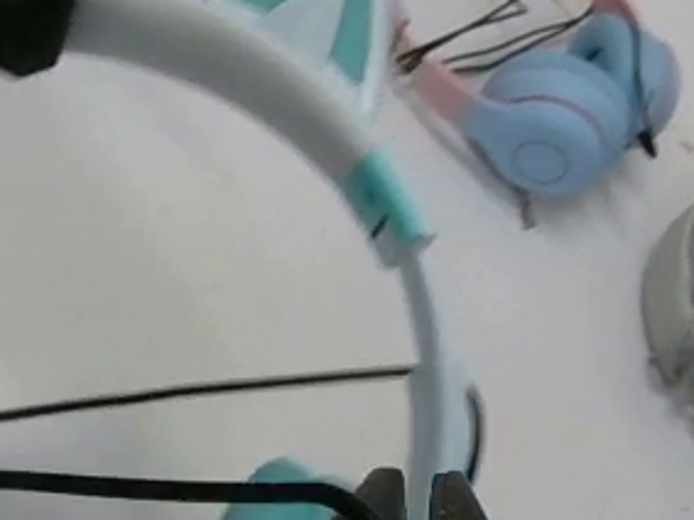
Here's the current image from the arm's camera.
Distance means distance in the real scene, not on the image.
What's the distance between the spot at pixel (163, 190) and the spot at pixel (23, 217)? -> 6.8 cm.
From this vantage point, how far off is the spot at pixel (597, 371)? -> 55.2 cm.
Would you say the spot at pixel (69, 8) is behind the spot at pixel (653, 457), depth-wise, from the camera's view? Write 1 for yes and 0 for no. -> 0
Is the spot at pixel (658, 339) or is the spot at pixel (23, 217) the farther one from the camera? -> The spot at pixel (658, 339).
